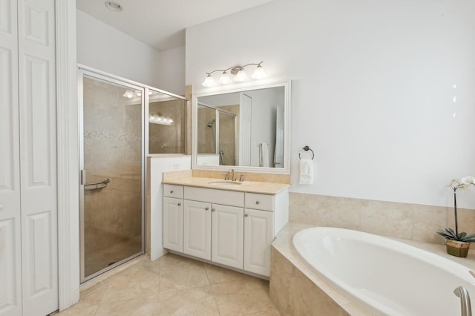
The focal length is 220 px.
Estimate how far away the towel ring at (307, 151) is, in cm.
222.5
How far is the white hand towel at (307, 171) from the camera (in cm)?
216.2
